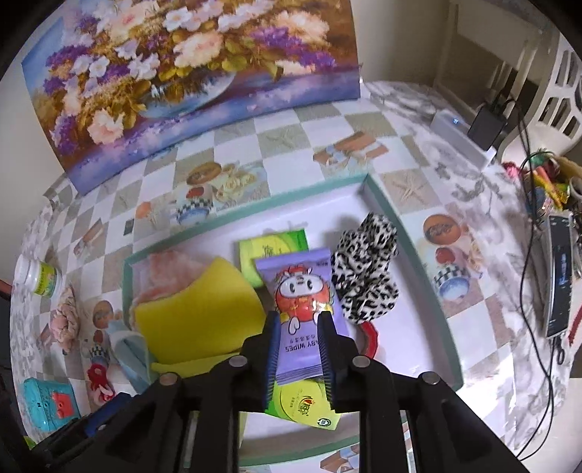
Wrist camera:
| the spot at (401, 294) z distance from camera | 0.19 metres. |
| the spot at (175, 144)/the spot at (268, 173) farther from lens | The spot at (175, 144). |
| camera-to-spot at (399, 399) distance | 0.06 metres. |
| est. distance the spot at (403, 240) to the spot at (399, 399) | 0.17 metres. |
| camera-to-spot at (205, 69) distance | 0.27 metres. |
| the spot at (166, 119) vs the spot at (403, 240) nearer camera | The spot at (403, 240). |
